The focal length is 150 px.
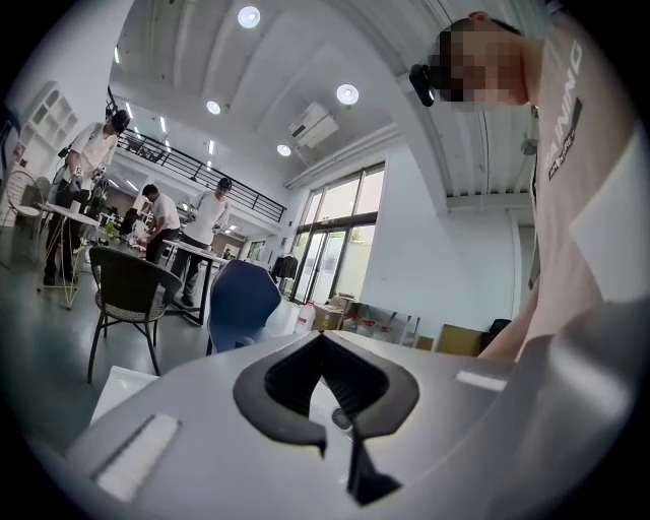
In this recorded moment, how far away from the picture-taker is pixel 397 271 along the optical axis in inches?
95.40

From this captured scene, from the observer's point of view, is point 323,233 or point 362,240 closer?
point 362,240

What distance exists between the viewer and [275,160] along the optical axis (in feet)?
17.981

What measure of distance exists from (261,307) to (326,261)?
3314 mm

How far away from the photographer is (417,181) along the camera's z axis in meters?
2.551

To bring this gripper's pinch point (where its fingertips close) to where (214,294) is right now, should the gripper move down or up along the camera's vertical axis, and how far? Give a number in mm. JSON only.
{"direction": "down", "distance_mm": 138}

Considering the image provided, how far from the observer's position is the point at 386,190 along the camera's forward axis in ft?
9.995

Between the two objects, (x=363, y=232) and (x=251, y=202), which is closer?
(x=363, y=232)

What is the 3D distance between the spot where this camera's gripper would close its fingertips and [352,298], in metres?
2.860

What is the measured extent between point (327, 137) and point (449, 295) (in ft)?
17.269

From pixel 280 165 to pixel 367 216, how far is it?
450.7cm

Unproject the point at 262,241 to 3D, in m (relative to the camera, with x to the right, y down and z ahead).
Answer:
(-2.616, -0.732, 6.403)

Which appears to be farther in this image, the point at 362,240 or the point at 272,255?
the point at 272,255

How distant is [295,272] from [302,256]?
1.865ft

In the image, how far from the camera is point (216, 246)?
640.1 centimetres

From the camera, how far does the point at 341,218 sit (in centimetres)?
414.2

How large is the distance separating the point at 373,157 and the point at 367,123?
1.029 m

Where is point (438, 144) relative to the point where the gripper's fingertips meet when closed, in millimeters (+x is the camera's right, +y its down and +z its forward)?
(1335, -1374, 1178)

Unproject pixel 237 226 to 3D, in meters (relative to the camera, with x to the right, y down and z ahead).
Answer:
(-3.764, -1.369, 6.188)

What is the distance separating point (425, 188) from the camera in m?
2.411

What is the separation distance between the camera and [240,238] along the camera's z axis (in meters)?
6.771

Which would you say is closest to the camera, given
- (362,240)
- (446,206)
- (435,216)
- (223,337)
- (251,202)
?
(223,337)

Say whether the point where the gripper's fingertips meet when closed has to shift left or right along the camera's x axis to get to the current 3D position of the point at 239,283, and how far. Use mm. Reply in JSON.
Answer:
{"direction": "left", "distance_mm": 509}

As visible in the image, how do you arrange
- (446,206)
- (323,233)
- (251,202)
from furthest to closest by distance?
1. (251,202)
2. (323,233)
3. (446,206)

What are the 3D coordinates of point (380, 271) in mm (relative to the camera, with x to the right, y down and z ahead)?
(1037, 247, 2655)

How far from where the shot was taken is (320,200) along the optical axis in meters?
5.162

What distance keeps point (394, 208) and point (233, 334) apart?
314.3 centimetres
